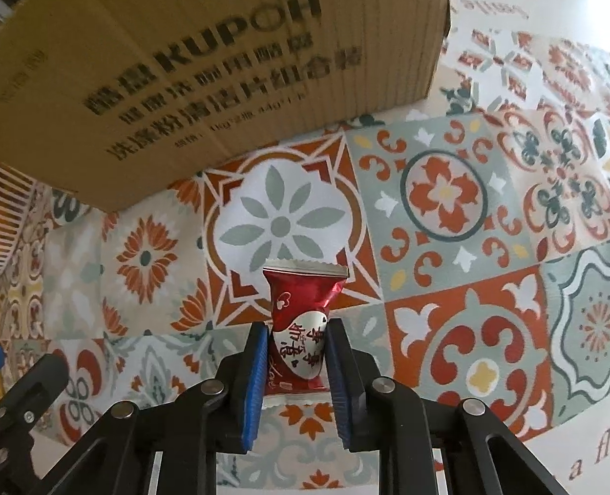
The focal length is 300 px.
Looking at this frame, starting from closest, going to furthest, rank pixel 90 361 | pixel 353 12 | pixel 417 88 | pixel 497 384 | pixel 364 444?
pixel 364 444 → pixel 353 12 → pixel 497 384 → pixel 417 88 → pixel 90 361

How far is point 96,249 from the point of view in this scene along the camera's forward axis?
0.618 ft

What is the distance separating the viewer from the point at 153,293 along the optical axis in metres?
0.169

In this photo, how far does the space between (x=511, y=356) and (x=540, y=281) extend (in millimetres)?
45

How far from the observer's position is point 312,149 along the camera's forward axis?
17.1 cm

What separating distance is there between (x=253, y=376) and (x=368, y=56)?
13.9cm

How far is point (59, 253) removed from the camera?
0.199 m

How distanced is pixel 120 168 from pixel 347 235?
133 mm

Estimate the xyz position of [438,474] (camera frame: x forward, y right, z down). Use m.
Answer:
(0.106, 0.067, 0.111)

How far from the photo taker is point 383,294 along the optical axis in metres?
0.146

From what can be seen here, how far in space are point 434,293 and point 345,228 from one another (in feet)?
0.188

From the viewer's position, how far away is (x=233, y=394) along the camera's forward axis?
71mm

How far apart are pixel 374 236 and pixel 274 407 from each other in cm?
10.4

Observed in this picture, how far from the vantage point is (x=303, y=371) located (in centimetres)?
10.6

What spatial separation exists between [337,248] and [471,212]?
7.7 centimetres

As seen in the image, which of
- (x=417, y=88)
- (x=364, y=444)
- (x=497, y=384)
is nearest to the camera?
(x=364, y=444)

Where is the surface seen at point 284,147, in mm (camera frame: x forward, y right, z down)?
(174, -12, -61)

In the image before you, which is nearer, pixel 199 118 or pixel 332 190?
pixel 199 118

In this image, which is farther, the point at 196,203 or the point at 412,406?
the point at 196,203

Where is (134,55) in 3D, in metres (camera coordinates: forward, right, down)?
(0.082, -0.063, -0.073)

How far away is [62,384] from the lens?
0.095 m

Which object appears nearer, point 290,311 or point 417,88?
point 290,311

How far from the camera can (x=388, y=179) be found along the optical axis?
0.158m
